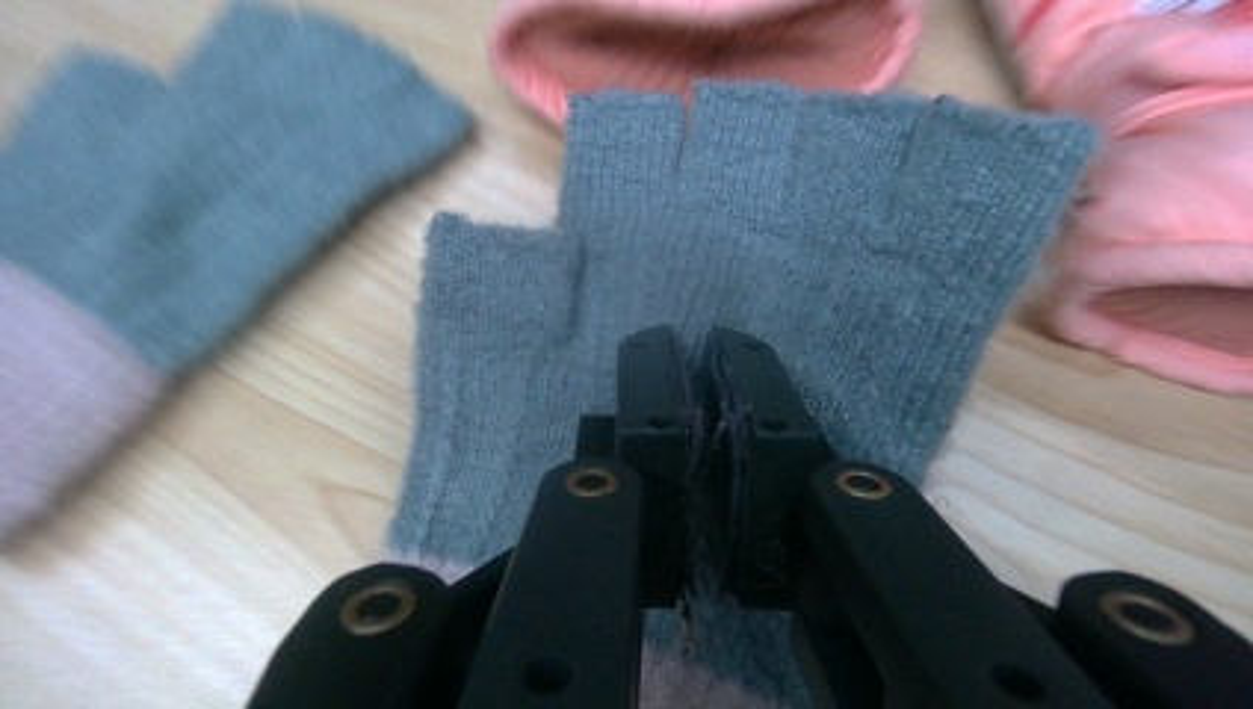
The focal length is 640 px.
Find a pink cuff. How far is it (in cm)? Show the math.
Position in the image: (571, 45)
Edges: (492, 62), (905, 62)
Span in the image = 905 − 492 = 413 px
Real span ≈ 10.1 cm
Depth = focal length × real span ÷ span in the image = 640 × 10.1 ÷ 413 = 15.7 cm
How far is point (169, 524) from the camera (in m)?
0.142
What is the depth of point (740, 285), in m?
0.104
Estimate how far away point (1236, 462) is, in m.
0.148
